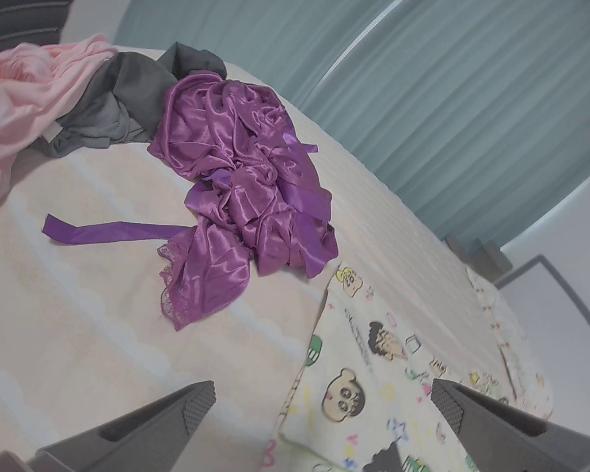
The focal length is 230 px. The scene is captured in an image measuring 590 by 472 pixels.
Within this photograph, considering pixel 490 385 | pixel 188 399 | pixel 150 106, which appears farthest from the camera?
pixel 490 385

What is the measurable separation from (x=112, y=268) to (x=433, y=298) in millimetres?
573

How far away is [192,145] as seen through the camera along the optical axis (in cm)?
24.9

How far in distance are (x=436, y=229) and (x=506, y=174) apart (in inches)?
23.44

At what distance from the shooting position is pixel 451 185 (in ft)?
4.030

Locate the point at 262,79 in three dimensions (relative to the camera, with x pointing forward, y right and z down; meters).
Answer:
(1.220, -0.202, -0.913)

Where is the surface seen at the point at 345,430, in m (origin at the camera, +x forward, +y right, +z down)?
(0.137, 0.037, 0.152)

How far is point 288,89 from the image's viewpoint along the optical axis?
1.217 meters

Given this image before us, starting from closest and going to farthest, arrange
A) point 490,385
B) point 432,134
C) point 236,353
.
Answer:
1. point 236,353
2. point 490,385
3. point 432,134

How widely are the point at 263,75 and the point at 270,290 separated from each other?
1409 mm

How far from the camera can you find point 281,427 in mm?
123

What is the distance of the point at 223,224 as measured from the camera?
0.201 metres

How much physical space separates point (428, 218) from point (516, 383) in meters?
1.132

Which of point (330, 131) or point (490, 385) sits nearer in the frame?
point (490, 385)

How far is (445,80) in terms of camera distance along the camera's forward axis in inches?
38.01

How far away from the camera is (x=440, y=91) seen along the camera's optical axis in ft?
3.282

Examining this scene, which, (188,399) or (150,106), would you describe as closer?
(188,399)

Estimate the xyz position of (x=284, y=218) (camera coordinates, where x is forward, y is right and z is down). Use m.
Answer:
(0.220, -0.010, -0.016)

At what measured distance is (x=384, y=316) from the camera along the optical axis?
273mm

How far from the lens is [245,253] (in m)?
0.198

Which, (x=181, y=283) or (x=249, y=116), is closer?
(x=181, y=283)

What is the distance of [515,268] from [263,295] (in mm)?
1663

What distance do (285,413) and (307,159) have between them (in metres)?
0.331
